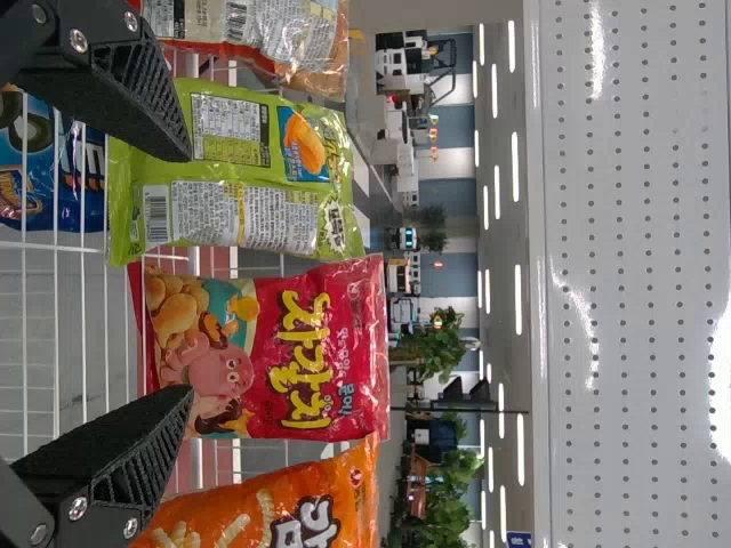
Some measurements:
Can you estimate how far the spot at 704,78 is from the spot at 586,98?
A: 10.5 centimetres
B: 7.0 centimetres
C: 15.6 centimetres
A
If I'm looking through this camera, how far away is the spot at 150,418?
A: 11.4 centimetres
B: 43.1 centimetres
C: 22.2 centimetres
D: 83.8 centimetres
A
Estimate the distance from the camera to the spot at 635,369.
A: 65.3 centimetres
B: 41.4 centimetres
B
